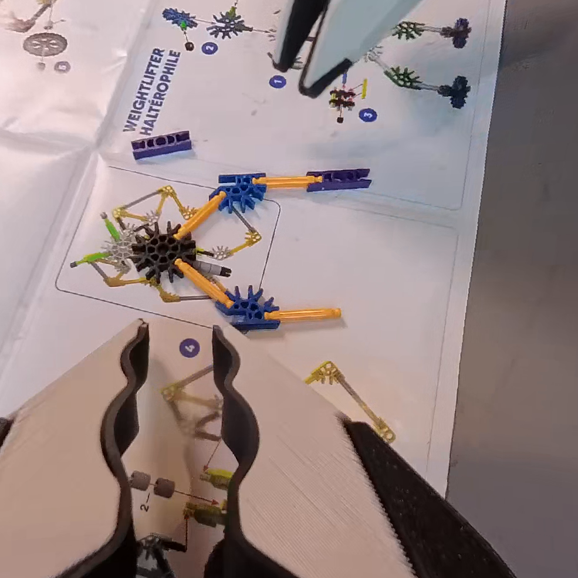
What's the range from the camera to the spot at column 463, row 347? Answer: 170 millimetres
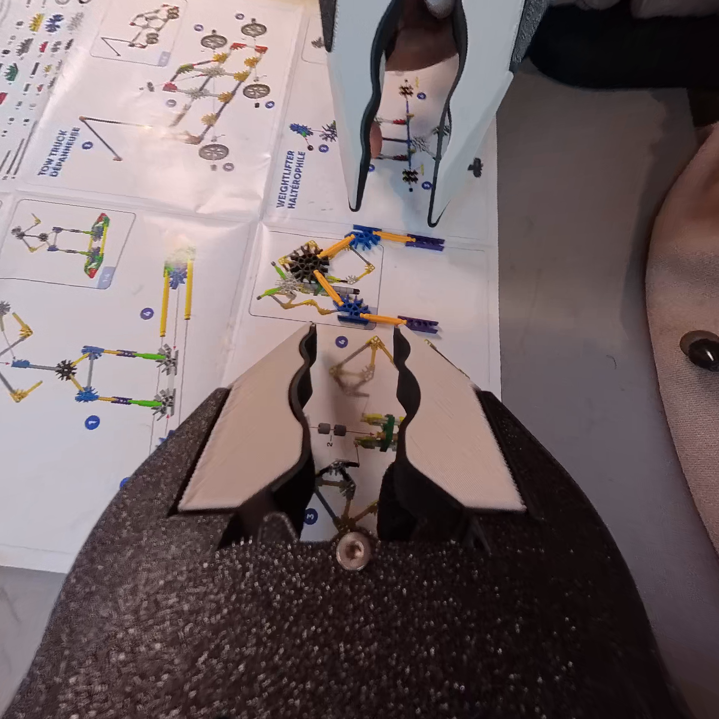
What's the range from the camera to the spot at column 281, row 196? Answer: 187 millimetres
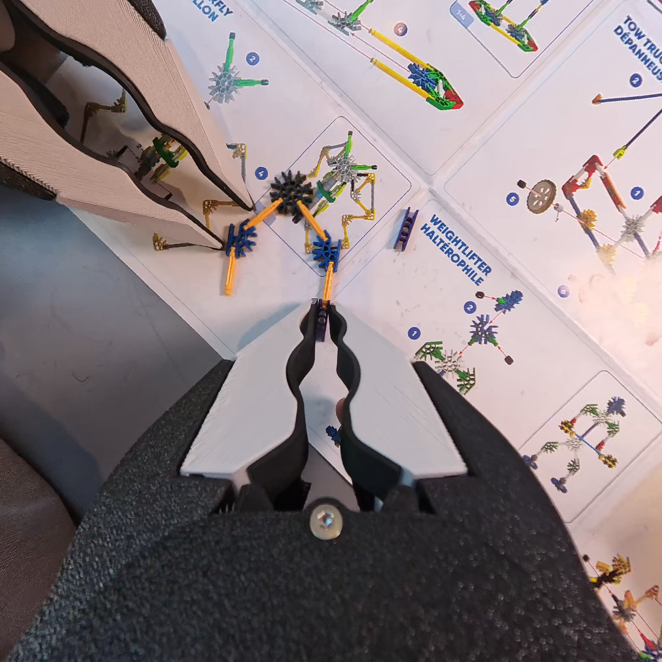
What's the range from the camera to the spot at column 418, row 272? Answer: 159 millimetres
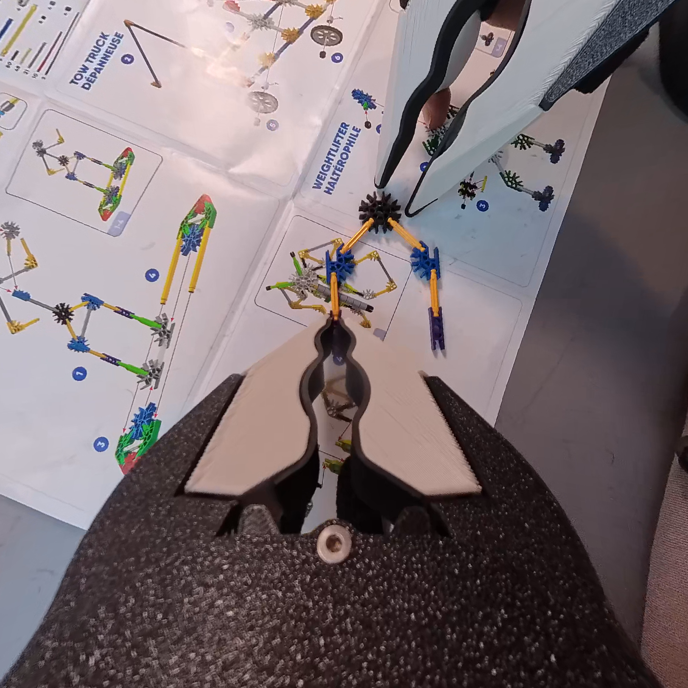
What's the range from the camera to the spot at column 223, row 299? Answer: 158 millimetres
